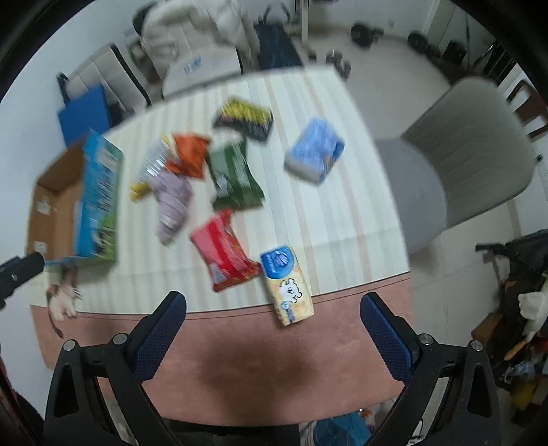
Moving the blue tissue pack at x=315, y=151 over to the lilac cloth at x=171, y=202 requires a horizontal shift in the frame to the left.
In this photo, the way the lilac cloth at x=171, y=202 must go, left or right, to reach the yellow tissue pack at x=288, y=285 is right.
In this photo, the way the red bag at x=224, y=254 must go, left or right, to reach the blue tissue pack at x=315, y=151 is right.
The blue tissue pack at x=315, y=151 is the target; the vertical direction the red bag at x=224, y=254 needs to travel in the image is up.
